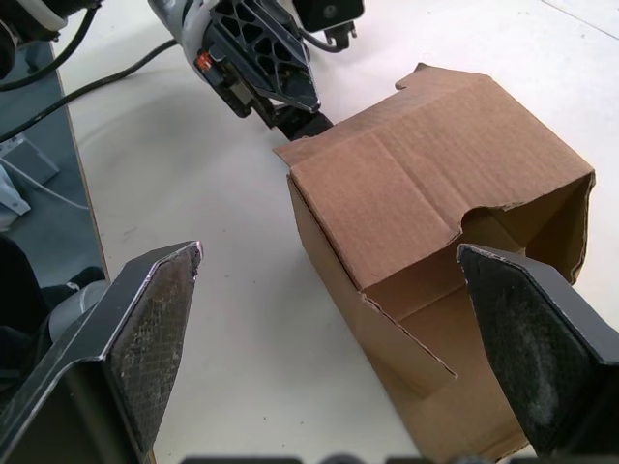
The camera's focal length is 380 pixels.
* **distance the surface at (211,445) to the box @ (435,193):** 15.9 centimetres
* **depth of the box @ (435,193):** 14.2 centimetres
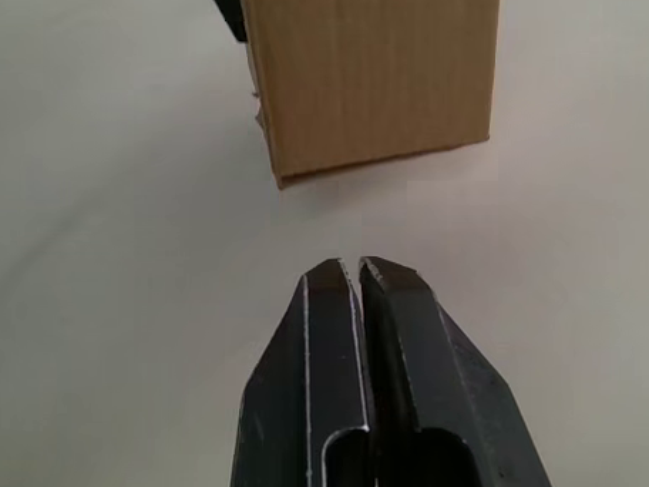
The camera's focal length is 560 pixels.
* **distance the surface at (264,0) to the box @ (366,42):** 3.0 centimetres
* **depth of the box @ (366,42):** 14.9 centimetres
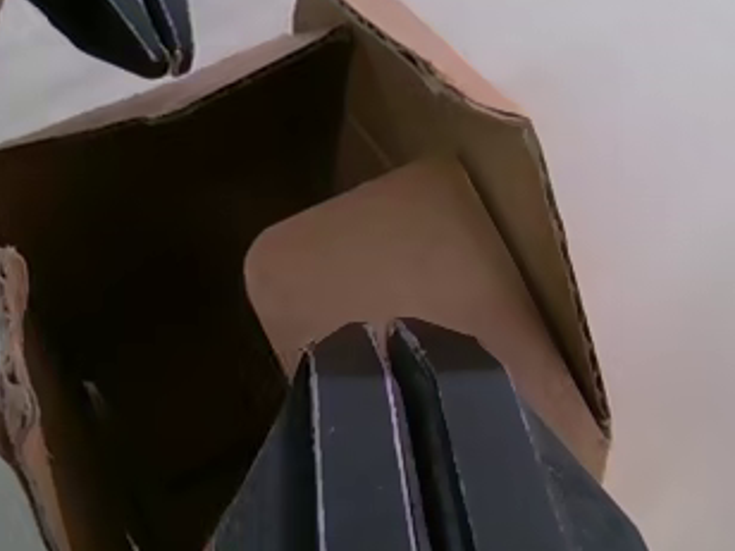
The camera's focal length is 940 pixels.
* **distance the surface at (523,435) to the surface at (251,265):** 5.4 centimetres
* **depth of the surface at (523,435):** 7.2 centimetres
